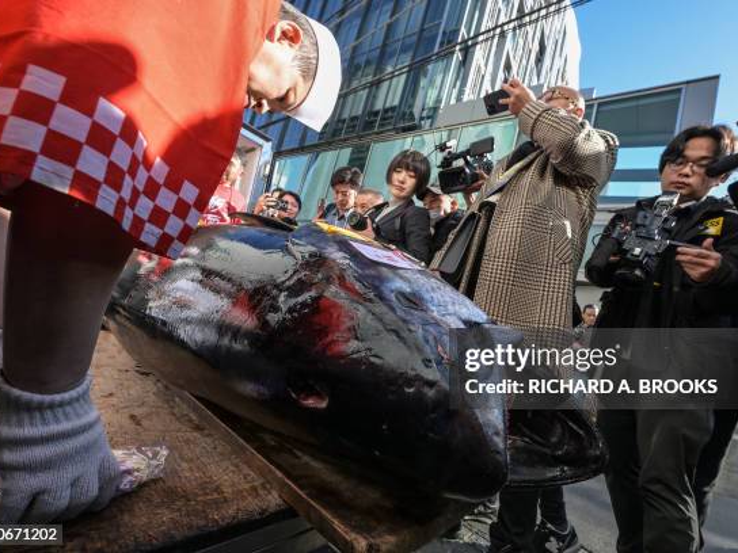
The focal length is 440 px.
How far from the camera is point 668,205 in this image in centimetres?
243

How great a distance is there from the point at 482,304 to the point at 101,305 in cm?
183

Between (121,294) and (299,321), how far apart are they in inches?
34.9

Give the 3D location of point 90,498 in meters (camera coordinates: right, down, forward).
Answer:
(-0.45, 0.36, 0.71)

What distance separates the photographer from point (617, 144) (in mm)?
2451

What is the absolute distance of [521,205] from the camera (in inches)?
90.8

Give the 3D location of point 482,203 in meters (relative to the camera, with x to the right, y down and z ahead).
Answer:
(0.66, -0.42, 2.55)

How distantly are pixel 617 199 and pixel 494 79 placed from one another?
40.2 feet

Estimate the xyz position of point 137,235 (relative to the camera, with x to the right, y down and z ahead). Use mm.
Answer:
(-354, -64, 678)

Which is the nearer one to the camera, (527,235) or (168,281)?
(168,281)

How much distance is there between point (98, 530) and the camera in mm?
700

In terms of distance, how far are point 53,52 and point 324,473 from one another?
2.90 feet

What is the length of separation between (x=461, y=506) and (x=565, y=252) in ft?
5.38

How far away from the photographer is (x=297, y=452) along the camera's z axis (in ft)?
3.48

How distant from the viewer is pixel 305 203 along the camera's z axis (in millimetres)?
15004

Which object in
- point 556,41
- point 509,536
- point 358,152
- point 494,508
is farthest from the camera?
point 556,41

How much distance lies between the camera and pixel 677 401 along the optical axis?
6.55 feet

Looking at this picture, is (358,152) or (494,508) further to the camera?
(358,152)

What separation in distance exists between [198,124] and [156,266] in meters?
0.91

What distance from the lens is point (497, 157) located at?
31.5 feet

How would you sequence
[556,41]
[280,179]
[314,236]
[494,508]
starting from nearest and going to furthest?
[314,236] → [494,508] → [280,179] → [556,41]

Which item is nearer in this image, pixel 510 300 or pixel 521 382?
pixel 521 382

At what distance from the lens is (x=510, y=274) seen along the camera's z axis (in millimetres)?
2223
